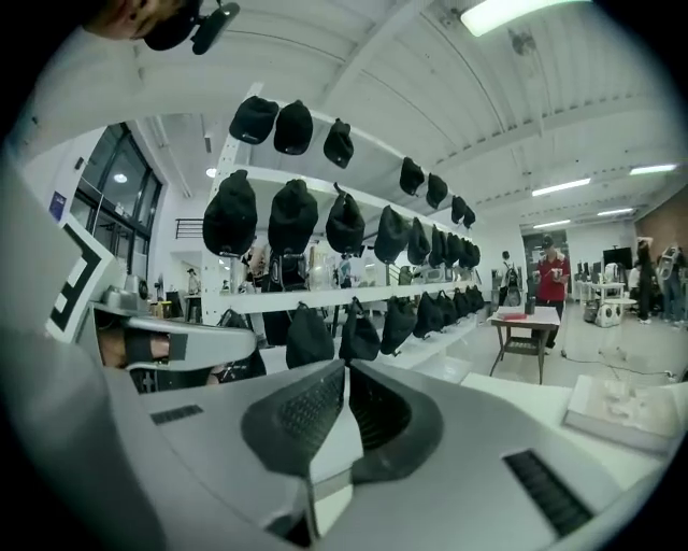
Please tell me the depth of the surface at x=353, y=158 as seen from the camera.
35.6 inches
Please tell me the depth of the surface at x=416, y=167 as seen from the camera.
31.2 inches
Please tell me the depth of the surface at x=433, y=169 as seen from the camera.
84.3 inches
